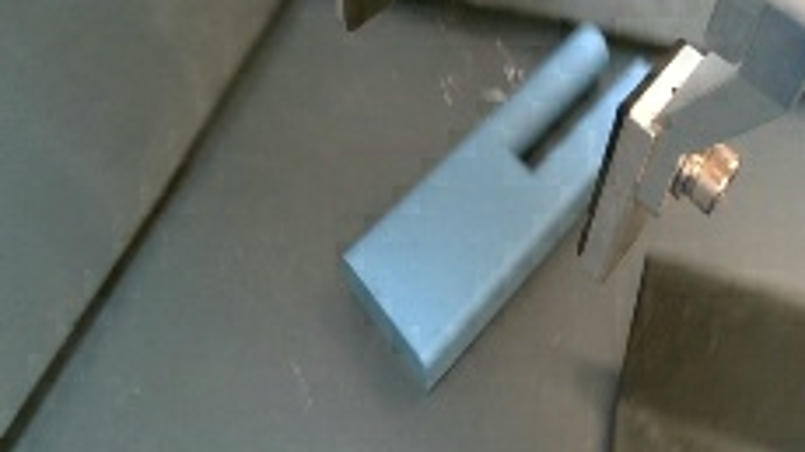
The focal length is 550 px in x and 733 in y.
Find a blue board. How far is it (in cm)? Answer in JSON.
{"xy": [446, 257], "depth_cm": 20.9}
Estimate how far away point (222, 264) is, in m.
0.24
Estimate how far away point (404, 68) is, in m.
0.29
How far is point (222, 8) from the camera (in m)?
0.28
